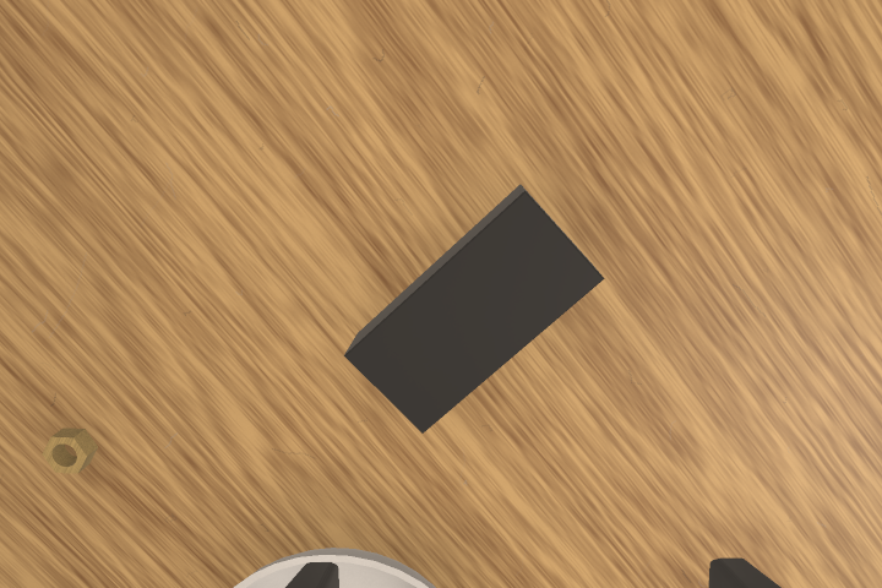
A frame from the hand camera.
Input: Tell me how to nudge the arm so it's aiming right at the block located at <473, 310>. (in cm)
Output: 0.7 left, 2.6 up
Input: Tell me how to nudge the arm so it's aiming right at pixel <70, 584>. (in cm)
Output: 18.5 left, 10.6 down
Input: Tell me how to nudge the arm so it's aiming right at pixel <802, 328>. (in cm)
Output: 12.0 right, 1.4 up
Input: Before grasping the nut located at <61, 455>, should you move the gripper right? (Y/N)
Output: N
